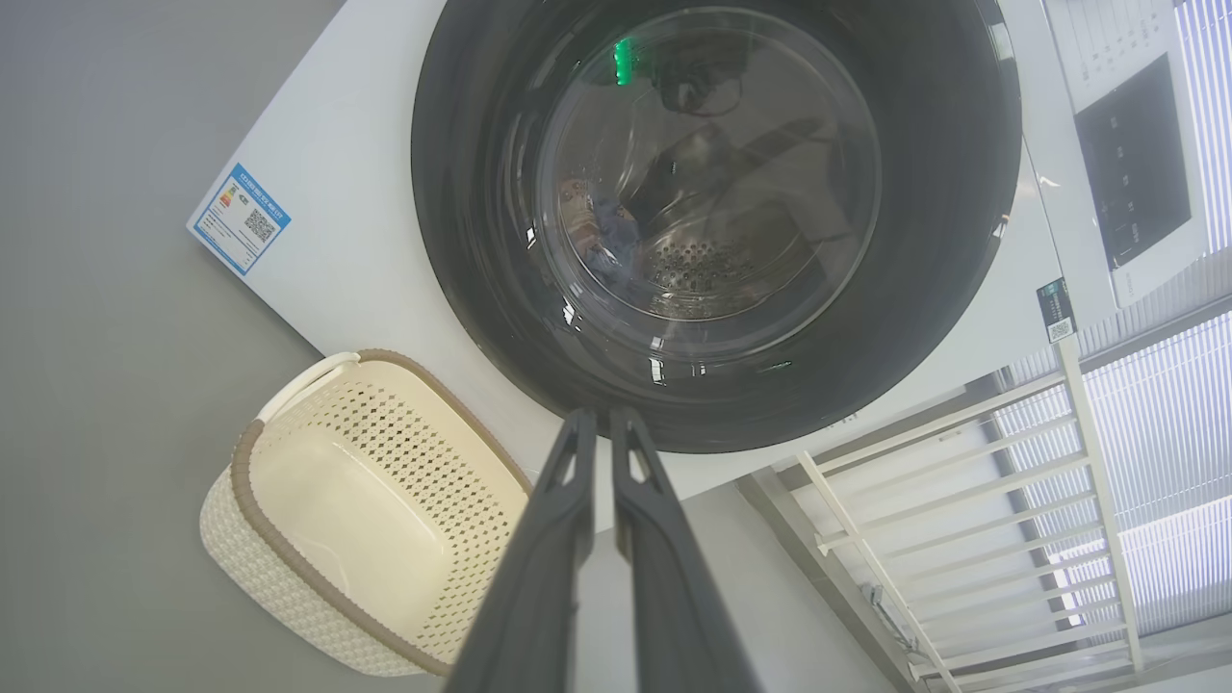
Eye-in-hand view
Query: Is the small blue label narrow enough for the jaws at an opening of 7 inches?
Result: Yes.
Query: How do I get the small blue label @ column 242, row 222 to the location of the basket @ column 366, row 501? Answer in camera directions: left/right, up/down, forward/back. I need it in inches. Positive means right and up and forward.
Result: (+3.7, -12.0, +2.8)
